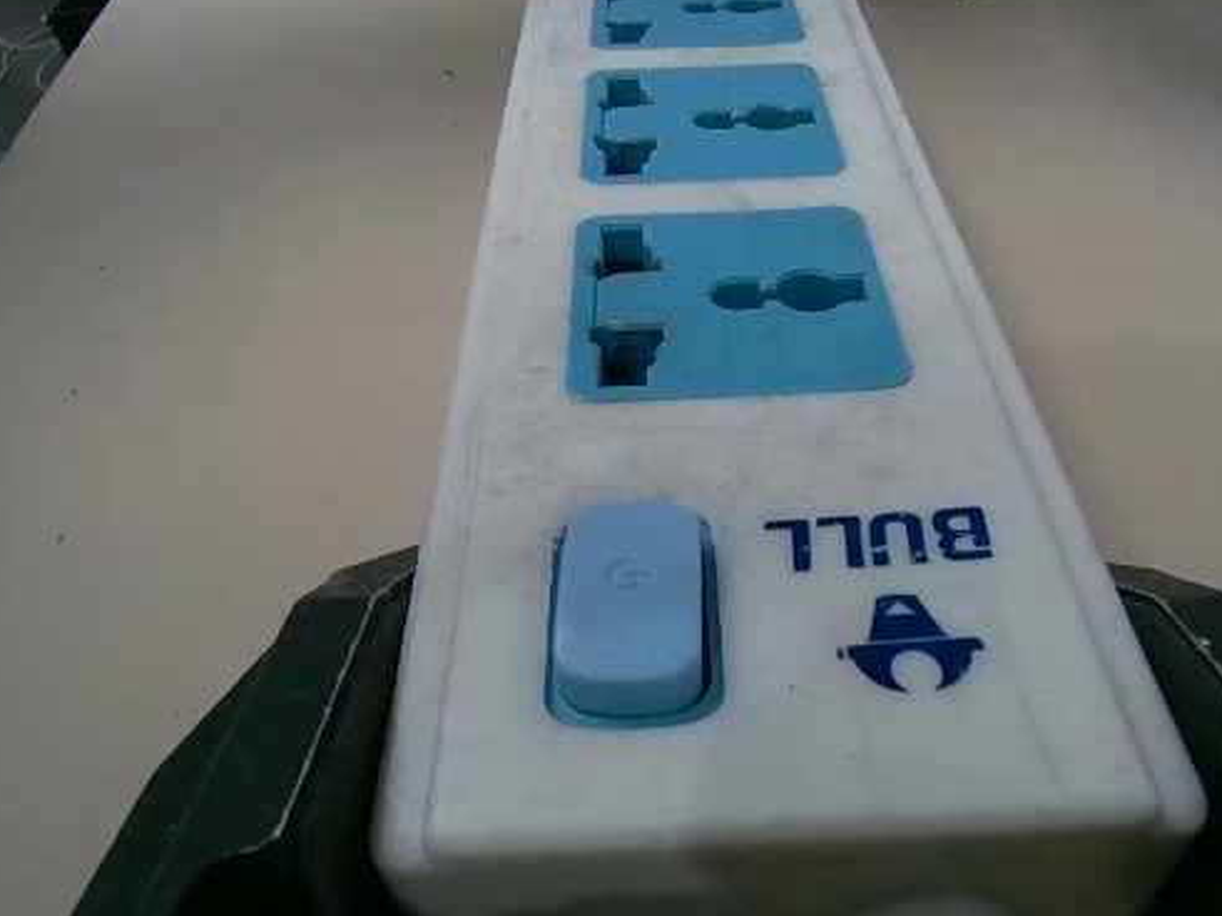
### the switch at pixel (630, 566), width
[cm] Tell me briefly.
Just about 1.1 centimeters.

